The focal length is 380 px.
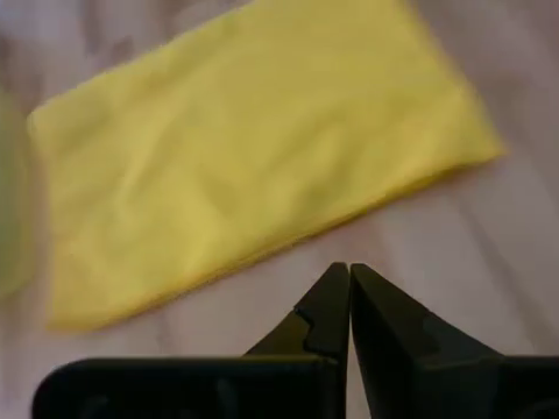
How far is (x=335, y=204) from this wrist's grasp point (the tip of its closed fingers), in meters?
0.113

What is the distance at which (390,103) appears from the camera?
0.750 feet

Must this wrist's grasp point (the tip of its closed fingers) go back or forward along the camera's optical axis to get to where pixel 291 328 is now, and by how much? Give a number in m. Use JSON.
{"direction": "back", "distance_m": 0.041}

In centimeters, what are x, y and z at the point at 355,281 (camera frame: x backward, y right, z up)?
(-8.9, 1.8, -1.7)

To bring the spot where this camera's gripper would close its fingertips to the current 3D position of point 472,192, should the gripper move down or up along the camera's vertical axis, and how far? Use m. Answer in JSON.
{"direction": "up", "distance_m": 0.029}

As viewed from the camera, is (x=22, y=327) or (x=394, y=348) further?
(x=22, y=327)

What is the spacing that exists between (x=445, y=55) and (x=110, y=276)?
10.04 inches

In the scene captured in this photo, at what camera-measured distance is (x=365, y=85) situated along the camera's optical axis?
0.783 ft

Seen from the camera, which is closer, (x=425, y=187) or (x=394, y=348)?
(x=394, y=348)

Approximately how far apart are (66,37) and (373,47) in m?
0.276

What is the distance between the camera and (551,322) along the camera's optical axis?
164mm

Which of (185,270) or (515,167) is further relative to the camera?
(185,270)

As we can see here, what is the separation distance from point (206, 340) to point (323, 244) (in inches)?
3.34

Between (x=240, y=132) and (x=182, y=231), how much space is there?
75 mm

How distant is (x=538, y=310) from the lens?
0.550 ft

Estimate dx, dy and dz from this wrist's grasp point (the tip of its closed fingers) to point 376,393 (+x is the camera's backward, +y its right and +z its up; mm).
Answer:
(34, -1, -17)

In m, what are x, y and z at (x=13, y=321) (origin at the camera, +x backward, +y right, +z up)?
(-0.263, -0.175, -0.074)

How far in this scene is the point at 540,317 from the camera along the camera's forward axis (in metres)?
0.166

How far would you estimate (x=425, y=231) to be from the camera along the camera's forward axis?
0.645 ft

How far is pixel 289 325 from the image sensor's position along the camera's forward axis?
0.224ft

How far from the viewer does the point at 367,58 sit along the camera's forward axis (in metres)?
0.245

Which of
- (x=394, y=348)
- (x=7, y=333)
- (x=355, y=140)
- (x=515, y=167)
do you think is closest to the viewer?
(x=394, y=348)

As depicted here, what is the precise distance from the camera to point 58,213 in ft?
0.929

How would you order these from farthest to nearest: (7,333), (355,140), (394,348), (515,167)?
(7,333) > (355,140) > (515,167) > (394,348)

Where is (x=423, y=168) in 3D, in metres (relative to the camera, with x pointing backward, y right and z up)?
(-0.207, 0.082, 0.023)

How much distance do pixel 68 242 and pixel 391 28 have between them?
0.867ft

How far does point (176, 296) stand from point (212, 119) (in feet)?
0.398
